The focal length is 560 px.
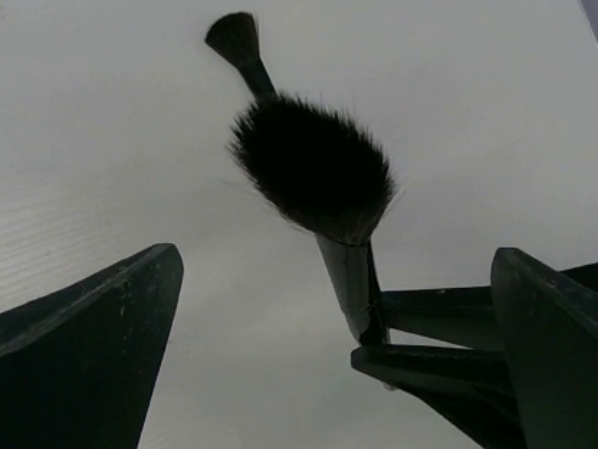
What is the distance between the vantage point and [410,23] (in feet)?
1.674

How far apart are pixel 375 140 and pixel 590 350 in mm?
398

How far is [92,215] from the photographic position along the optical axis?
369 millimetres

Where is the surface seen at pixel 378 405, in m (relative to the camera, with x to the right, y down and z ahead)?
(0.061, 0.137, 0.430)

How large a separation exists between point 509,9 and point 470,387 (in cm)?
52.7

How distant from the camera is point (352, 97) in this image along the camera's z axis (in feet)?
1.535

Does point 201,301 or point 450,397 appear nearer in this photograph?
point 450,397

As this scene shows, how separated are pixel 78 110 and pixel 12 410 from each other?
1.068 ft

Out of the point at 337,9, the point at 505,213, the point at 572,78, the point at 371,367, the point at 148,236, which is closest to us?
the point at 371,367

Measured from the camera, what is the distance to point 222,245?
40.1 centimetres

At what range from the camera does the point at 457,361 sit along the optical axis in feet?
0.523

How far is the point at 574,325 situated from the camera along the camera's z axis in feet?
0.296

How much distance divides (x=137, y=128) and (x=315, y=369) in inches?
8.26

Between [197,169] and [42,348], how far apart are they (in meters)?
0.319

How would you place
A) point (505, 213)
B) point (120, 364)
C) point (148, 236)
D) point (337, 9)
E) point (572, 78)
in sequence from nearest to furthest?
1. point (120, 364)
2. point (148, 236)
3. point (337, 9)
4. point (505, 213)
5. point (572, 78)

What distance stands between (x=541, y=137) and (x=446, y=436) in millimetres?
313

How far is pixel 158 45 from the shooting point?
1.332 ft

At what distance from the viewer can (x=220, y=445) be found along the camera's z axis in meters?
0.378

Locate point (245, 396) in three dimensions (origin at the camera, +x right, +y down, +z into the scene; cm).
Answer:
(-3.5, 11.5, 39.0)

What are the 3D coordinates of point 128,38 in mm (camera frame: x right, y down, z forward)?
(-118, -130, 397)

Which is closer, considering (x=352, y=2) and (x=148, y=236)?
(x=148, y=236)

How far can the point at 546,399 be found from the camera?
105mm

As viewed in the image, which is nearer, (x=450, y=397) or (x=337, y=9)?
(x=450, y=397)
